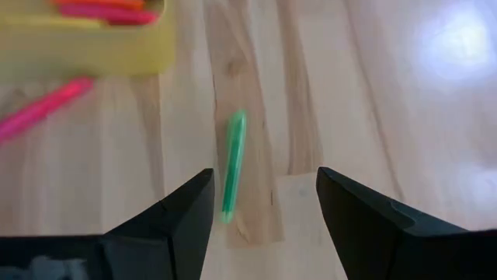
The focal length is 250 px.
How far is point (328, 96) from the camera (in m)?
0.225
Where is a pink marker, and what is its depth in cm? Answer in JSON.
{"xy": [39, 109], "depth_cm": 19.9}
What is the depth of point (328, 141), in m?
0.215
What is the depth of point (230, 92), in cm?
21.9
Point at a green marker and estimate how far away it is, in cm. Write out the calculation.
Position in the image: (232, 162)
Endpoints: (229, 222), (238, 110)
Apparent span = sqrt((238 - 229)^2 + (222 - 110)^2) = 112 px
Physical span ≈ 9.0 cm
Depth = focal length * physical span / apparent span = 250 * 9.0 / 112 = 20.1 cm
